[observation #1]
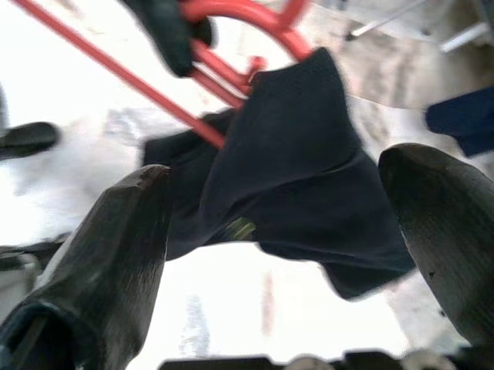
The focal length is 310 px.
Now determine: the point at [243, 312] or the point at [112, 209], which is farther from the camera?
the point at [243, 312]
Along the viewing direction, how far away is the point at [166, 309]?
approx. 799 millimetres
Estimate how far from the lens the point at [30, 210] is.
approx. 703 millimetres
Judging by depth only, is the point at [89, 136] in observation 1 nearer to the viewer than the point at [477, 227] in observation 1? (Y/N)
N
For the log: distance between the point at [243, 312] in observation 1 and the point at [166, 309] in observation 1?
approx. 210 millimetres
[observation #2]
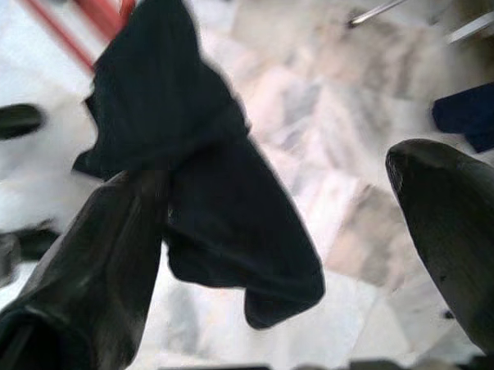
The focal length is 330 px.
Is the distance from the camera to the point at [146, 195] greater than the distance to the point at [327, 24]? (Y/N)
N
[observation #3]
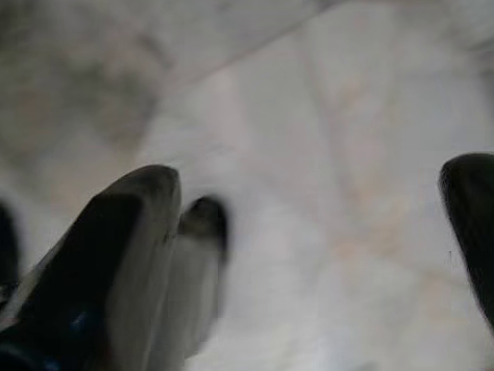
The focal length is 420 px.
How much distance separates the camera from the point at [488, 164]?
approx. 84 millimetres
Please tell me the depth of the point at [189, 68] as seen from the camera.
approx. 610 millimetres
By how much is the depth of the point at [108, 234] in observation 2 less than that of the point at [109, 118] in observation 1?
745 millimetres
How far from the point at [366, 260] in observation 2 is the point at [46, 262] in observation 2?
approx. 1088 millimetres
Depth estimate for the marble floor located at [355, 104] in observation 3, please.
approx. 613 millimetres
